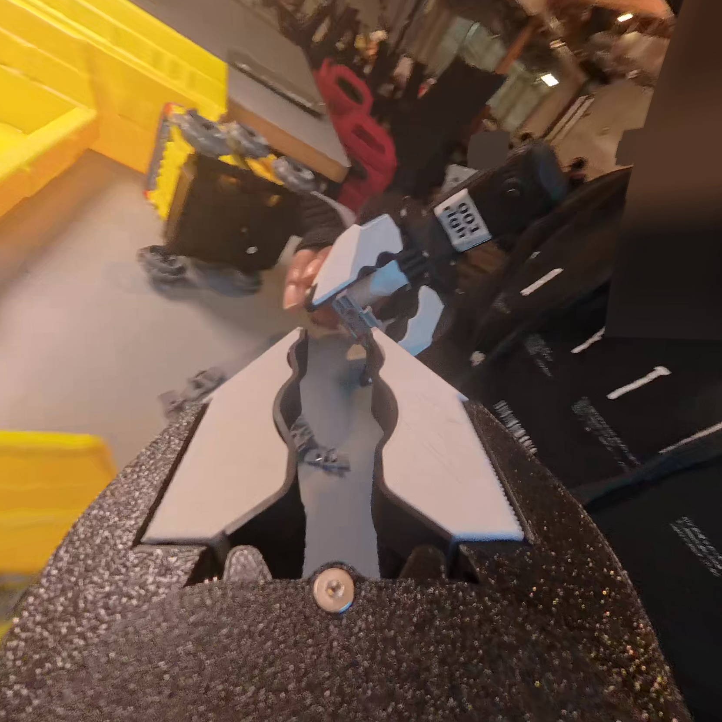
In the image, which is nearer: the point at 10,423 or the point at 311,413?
the point at 10,423

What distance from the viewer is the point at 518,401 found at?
1.003ft

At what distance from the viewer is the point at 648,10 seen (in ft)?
13.30

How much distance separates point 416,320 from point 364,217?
0.217 feet

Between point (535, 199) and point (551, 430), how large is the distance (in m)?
0.17

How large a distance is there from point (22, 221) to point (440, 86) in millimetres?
1307

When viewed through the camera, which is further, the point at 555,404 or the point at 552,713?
the point at 555,404

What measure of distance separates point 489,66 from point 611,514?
21.151ft

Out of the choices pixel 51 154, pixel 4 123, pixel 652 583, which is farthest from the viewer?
pixel 4 123

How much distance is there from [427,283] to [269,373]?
0.17 metres

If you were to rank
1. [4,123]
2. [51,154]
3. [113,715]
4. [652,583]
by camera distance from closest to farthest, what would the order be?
[113,715], [652,583], [51,154], [4,123]

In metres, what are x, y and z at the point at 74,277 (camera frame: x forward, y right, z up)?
(0.263, -0.223, 0.065)

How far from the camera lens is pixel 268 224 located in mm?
318

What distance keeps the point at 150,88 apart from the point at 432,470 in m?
0.44

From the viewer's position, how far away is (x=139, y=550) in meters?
0.06

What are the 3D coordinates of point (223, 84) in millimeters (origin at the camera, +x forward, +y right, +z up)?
(497, -196, 391)

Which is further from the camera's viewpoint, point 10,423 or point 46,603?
point 10,423

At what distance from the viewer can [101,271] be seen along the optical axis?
0.28 metres

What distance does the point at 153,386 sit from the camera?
0.24 meters

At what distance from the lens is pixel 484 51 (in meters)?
4.95

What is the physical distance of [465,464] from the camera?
78 millimetres

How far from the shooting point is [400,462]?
7.8cm

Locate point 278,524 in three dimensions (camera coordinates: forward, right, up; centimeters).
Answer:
(6.9, -1.7, -3.3)
